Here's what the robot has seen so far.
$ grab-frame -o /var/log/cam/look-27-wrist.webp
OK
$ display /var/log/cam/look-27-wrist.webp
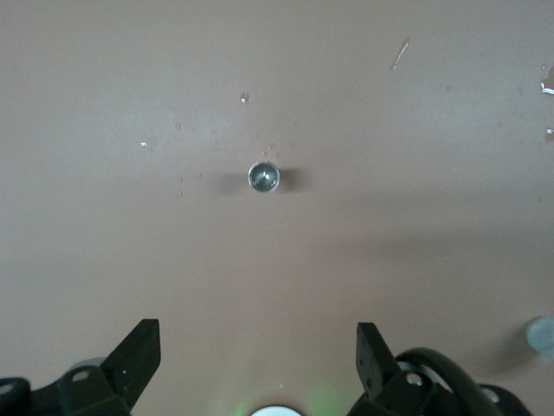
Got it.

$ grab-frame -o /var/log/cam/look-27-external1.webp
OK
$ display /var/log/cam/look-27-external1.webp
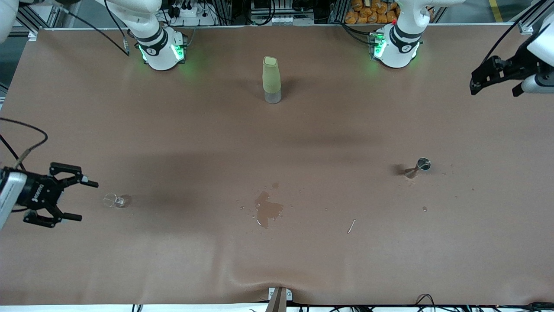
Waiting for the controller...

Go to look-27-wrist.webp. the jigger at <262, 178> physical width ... 2.0 inches
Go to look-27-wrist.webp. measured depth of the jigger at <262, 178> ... 20.9 inches
